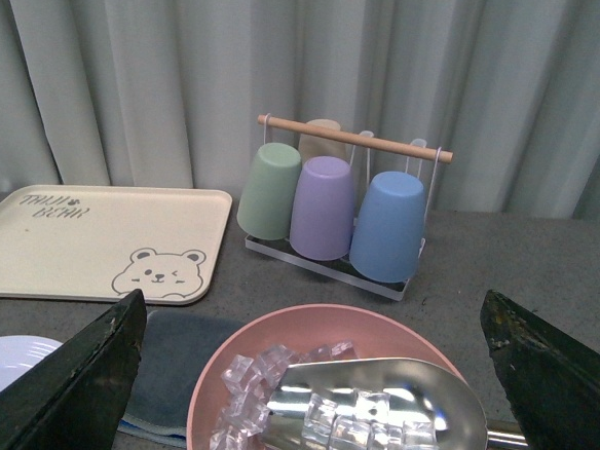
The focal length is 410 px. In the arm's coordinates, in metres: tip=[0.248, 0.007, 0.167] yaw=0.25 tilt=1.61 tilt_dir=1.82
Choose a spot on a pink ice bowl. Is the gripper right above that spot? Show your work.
Pink ice bowl: pixel (292, 319)
Going straight down, the gripper lands: below the picture
Error right in the picture ≈ 0.007 m
Error up in the picture ≈ 0.191 m
Picture right, in the arm's axes = (cos(yaw), sin(yaw)) = (cos(0.25), sin(0.25)) = (0.969, 0.247)
Picture up, in the arm's axes = (-sin(yaw), cos(yaw)) = (-0.247, 0.969)
Move = error right × picture right + error up × picture up = 0.007 × (0.969, 0.247) + 0.191 × (-0.247, 0.969) = (-0.040, 0.187) m
Goal = tip + move = (0.248, 0.007) + (-0.040, 0.187) = (0.208, 0.194) m
Distance to move = √((-0.040)² + 0.187²) = 0.191 m
Lined up (within 0.02 m)? 0.191 ≥ 0.02, so no
